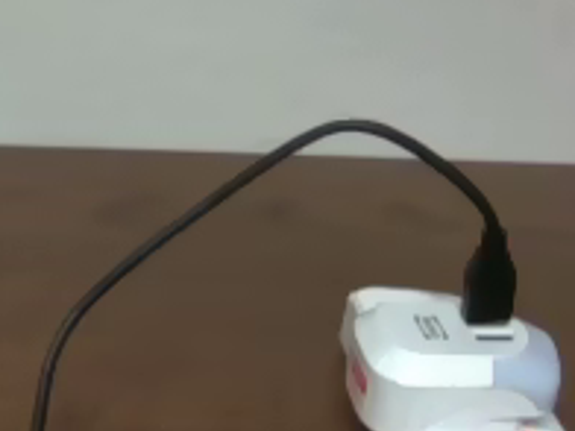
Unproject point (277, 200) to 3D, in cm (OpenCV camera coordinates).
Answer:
(-0.8, -0.8, 56.7)

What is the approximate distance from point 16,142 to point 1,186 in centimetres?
6.1

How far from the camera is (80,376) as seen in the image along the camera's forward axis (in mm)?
395

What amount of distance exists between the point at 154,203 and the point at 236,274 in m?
0.085

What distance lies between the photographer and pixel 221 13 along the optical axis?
0.587 m

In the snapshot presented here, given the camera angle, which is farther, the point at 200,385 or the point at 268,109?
the point at 268,109

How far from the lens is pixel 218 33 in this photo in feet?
1.942

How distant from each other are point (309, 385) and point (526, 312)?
131 mm

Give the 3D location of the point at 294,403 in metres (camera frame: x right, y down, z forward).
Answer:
(0.002, 0.077, 0.399)

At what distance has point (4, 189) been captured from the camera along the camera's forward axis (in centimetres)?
54.6

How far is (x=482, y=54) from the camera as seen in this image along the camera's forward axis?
0.624 m

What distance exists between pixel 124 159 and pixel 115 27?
81 mm

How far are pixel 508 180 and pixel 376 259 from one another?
14.9cm

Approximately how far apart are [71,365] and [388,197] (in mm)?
249

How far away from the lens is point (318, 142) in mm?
634

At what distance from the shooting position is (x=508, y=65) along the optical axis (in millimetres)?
631

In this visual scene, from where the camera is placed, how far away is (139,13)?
0.578m

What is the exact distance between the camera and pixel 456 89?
632mm

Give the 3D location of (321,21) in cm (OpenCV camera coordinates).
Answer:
(1.7, -11.6, 59.9)
